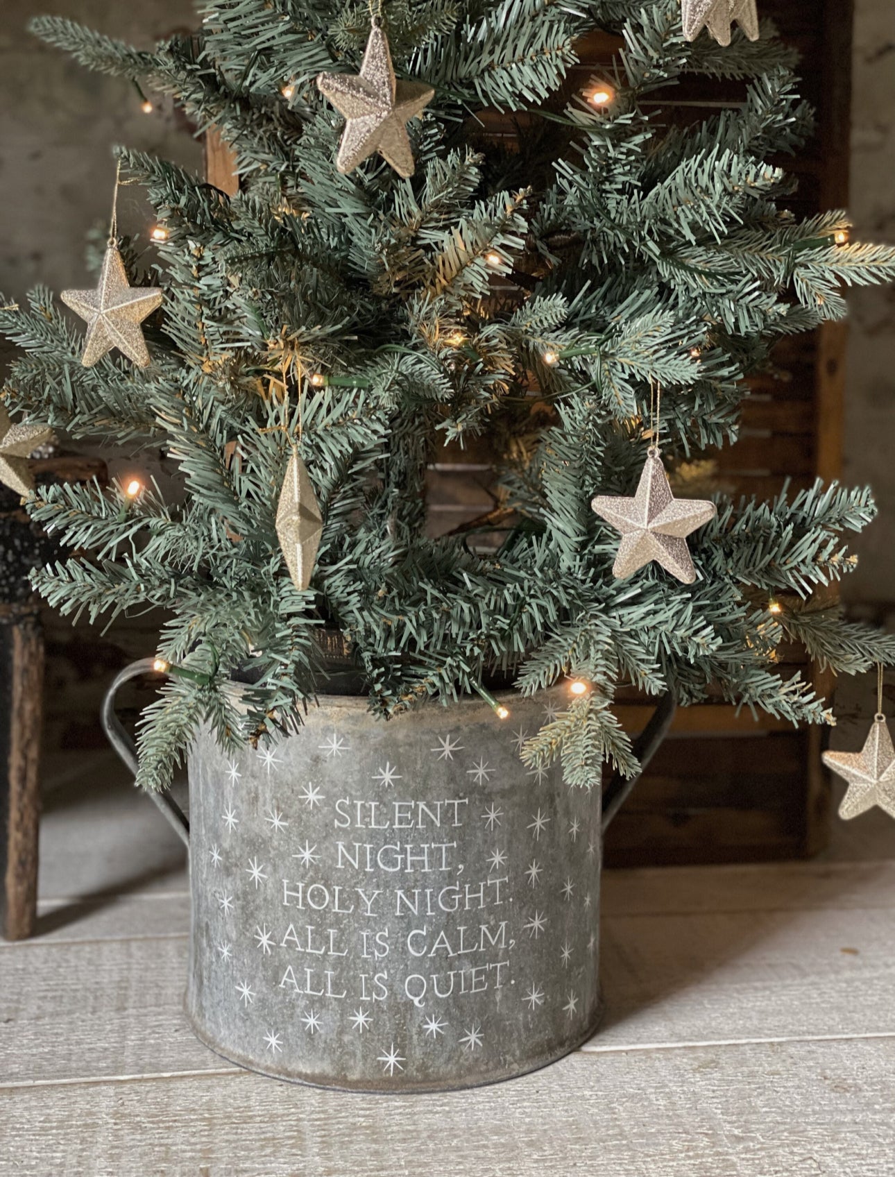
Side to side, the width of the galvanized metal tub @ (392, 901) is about 220mm.
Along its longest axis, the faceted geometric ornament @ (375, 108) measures 78mm.
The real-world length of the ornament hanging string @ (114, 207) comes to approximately 48mm.
